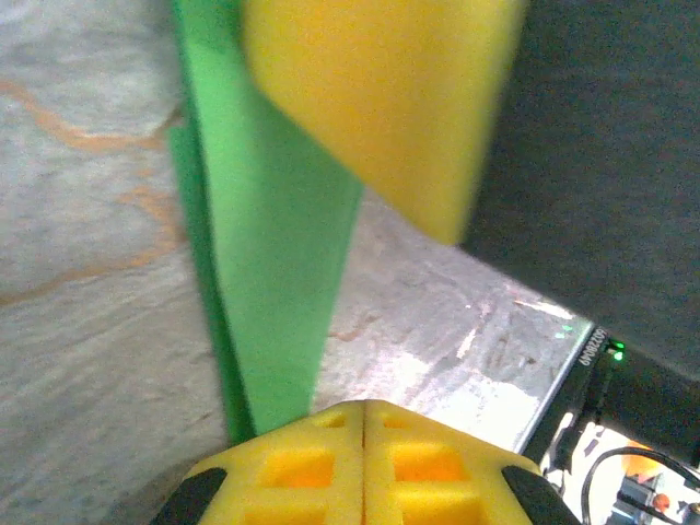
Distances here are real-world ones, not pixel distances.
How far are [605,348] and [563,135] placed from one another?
28.5 centimetres

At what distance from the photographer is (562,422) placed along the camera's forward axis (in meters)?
0.25

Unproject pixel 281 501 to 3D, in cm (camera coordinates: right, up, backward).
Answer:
(-1.0, -3.2, -5.7)

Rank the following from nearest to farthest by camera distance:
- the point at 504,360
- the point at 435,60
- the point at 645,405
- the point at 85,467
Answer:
the point at 435,60, the point at 85,467, the point at 504,360, the point at 645,405

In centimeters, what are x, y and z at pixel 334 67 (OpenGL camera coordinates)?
(-0.2, 2.1, -4.5)

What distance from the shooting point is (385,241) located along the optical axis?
9.9 centimetres

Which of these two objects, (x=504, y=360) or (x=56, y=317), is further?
(x=504, y=360)

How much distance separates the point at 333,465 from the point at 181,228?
4.4cm

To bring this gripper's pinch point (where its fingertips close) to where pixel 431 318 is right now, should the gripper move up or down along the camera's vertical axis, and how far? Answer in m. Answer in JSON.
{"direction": "up", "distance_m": 0.019}

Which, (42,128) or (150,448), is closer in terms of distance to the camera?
(42,128)

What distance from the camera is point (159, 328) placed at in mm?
65

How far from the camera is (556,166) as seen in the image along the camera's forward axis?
39mm

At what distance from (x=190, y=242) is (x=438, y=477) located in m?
0.06

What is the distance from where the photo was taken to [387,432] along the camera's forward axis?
74 millimetres

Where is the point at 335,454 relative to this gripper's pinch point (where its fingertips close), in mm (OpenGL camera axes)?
(-5, 5, 25)

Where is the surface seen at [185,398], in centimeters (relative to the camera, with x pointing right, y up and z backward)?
(-2.8, -2.3, -7.1)

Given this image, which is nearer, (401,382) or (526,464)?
(526,464)

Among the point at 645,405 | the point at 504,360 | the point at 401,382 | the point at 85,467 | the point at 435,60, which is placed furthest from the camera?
the point at 645,405

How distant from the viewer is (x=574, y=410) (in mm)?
263

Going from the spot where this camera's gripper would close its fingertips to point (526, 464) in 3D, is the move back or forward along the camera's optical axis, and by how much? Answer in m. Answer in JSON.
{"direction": "back", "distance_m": 0.029}

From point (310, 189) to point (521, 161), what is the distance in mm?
47

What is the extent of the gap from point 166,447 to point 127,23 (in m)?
0.06

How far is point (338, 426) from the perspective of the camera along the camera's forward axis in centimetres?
8.0

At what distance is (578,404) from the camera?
26.3 cm

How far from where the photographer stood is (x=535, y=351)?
0.662ft

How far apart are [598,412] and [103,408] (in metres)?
0.29

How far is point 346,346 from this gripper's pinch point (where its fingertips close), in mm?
17
